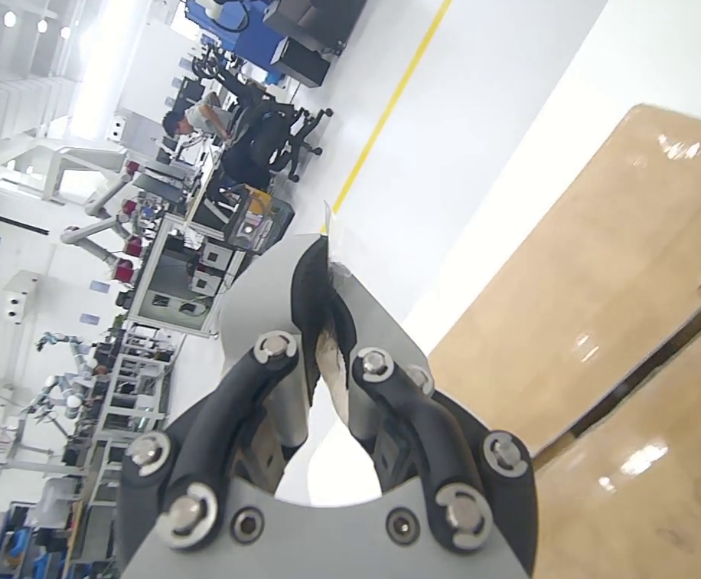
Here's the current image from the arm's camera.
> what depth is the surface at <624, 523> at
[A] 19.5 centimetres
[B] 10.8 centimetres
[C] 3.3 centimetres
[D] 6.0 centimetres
[A] 19.5 centimetres
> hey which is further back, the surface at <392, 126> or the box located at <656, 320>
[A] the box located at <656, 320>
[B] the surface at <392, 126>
[B] the surface at <392, 126>
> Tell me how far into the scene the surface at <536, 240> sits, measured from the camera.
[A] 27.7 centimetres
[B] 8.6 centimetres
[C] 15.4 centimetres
[A] 27.7 centimetres
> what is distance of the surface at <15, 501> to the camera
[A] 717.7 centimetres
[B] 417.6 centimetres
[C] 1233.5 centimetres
[B] 417.6 centimetres
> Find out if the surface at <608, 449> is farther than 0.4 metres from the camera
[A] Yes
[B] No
[B] No
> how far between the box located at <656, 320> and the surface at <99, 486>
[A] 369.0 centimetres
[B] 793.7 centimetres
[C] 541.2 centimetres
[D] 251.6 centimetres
[C] 541.2 centimetres
